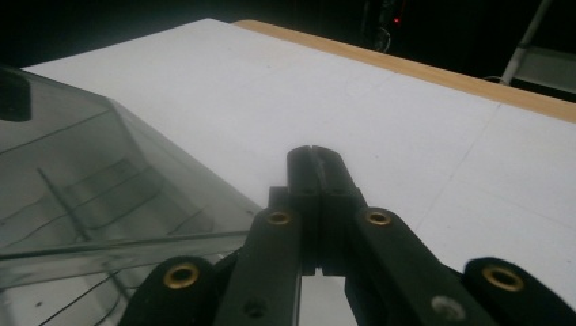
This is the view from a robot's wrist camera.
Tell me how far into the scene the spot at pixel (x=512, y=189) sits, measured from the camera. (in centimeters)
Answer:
21.8 centimeters
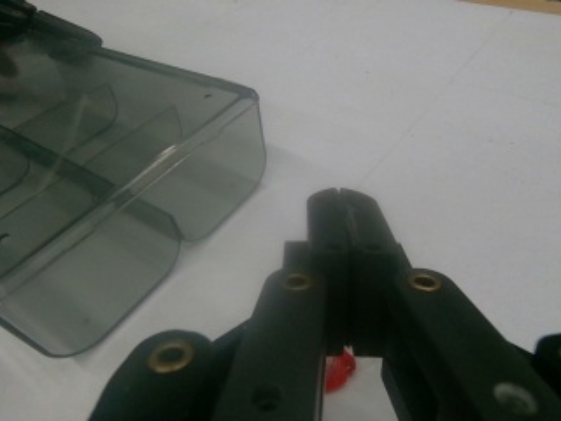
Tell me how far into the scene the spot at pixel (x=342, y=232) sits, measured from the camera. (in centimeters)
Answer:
8.6 centimeters
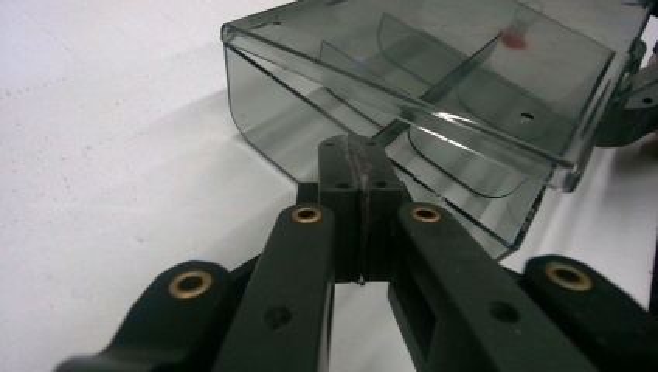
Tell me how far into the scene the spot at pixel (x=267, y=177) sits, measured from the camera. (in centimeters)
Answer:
14.8 centimeters
